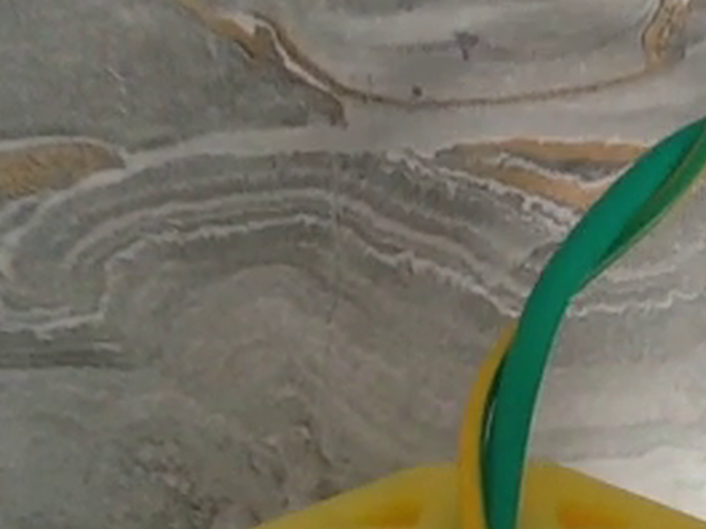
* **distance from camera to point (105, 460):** 105 mm
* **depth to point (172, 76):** 100 mm
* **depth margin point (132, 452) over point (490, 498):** 25 mm
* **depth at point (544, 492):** 85 mm
